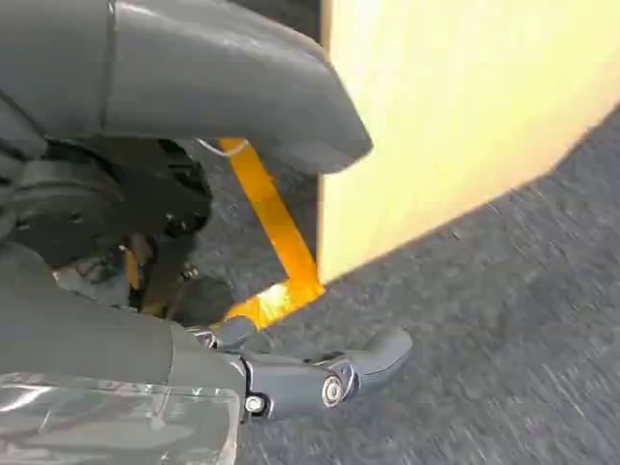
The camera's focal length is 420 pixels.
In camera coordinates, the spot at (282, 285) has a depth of 78.1 centimetres.
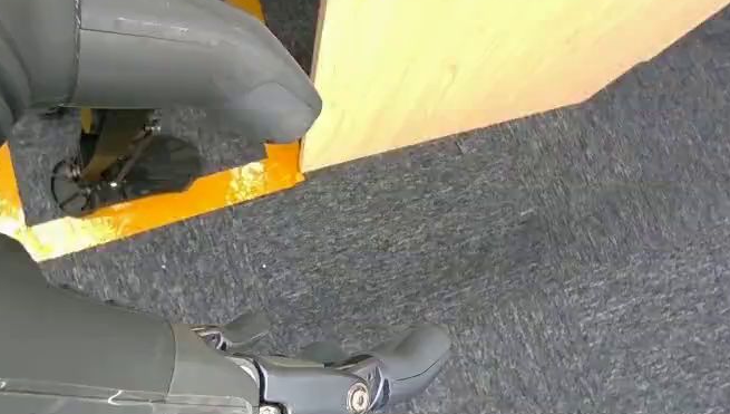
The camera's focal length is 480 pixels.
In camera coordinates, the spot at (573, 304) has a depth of 84.6 centimetres.
